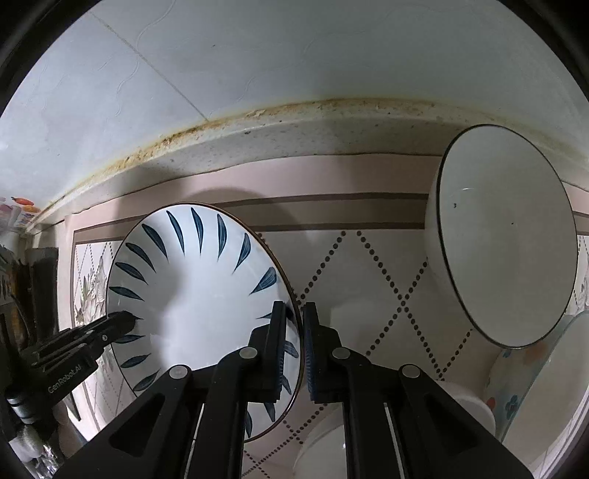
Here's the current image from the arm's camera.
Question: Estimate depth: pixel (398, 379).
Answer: 6.3cm.

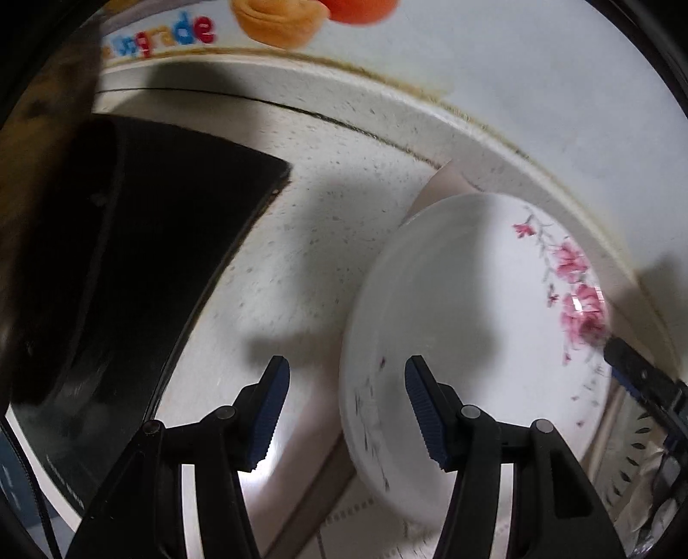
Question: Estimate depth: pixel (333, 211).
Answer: 18.4cm.

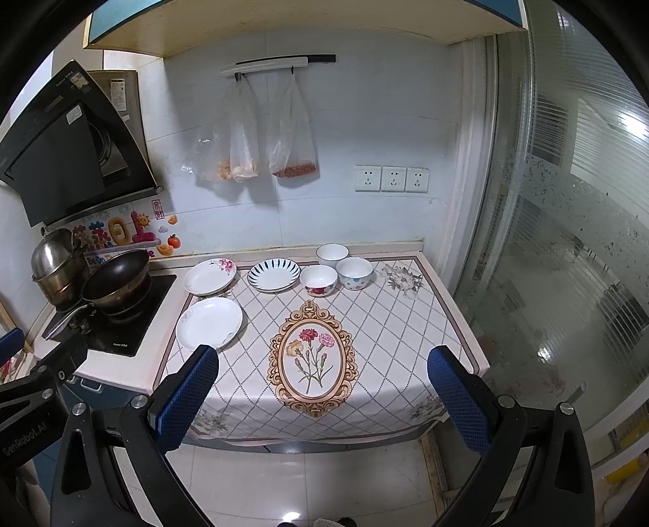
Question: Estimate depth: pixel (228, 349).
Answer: 60.0cm.

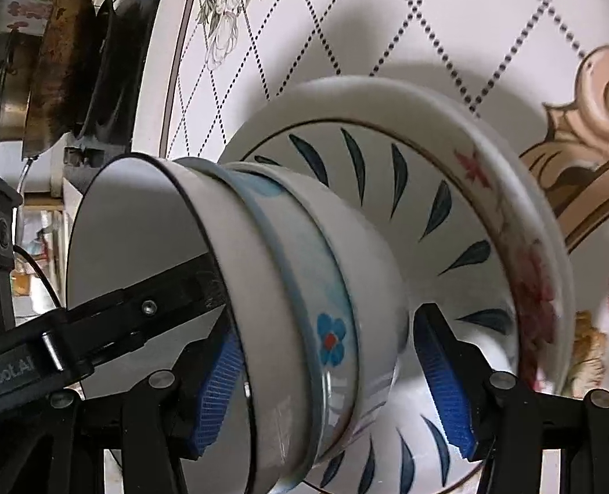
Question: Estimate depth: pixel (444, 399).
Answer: 8.3cm.

